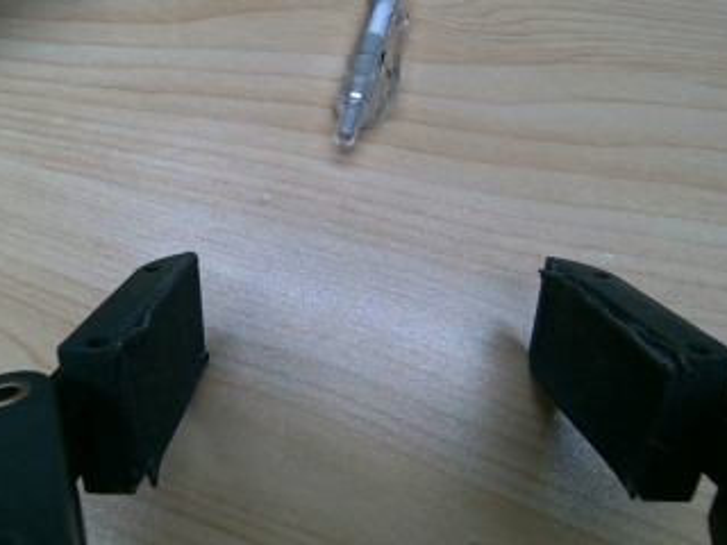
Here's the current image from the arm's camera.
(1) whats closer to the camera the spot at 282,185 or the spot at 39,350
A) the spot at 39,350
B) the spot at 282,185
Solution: A
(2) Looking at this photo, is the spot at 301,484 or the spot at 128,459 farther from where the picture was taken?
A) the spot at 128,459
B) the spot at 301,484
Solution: B
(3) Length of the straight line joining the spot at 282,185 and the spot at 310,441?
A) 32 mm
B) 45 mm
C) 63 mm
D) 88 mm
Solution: C
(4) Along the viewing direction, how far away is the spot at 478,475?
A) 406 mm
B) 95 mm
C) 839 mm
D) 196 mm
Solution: B
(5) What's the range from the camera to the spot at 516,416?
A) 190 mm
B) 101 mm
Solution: B
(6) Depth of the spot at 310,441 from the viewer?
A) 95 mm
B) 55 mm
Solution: A
